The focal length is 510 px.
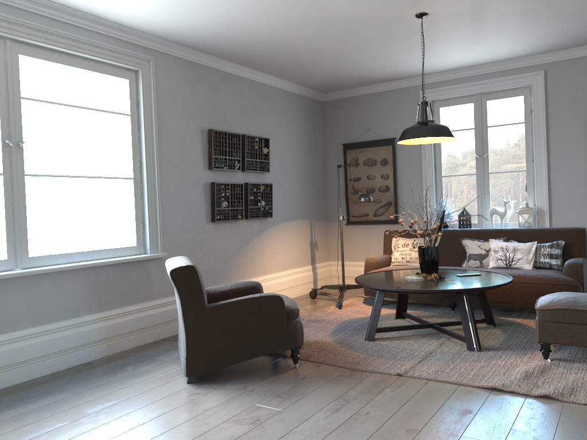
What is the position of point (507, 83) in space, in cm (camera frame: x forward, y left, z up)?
(592, -249, 155)

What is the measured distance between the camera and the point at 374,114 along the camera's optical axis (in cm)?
686

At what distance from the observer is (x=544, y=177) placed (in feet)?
18.8

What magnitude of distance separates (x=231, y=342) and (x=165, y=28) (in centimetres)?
276

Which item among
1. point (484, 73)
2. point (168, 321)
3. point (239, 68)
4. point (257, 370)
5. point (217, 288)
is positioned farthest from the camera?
point (484, 73)

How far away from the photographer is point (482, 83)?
6064 millimetres

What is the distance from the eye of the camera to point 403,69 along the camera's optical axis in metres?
6.05

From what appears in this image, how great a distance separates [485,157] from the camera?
20.1 ft

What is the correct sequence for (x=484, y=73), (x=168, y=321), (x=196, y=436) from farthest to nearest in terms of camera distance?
1. (x=484, y=73)
2. (x=168, y=321)
3. (x=196, y=436)

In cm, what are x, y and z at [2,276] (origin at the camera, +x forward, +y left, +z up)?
(342, 196, -40)

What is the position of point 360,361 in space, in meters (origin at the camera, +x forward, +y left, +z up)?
(3.67, -0.49, -1.04)

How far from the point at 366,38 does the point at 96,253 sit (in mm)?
3149

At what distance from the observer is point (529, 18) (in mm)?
4535

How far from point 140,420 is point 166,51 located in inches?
132

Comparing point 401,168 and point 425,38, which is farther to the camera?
point 401,168

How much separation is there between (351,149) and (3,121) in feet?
14.7

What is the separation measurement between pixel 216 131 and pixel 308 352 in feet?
8.24

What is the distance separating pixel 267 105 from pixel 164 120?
5.58ft

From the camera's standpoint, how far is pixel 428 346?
397 cm

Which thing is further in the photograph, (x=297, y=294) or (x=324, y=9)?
(x=297, y=294)

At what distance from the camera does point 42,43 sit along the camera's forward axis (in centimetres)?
376

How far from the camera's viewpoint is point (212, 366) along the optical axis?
337 cm

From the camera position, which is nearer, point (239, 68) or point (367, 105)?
point (239, 68)
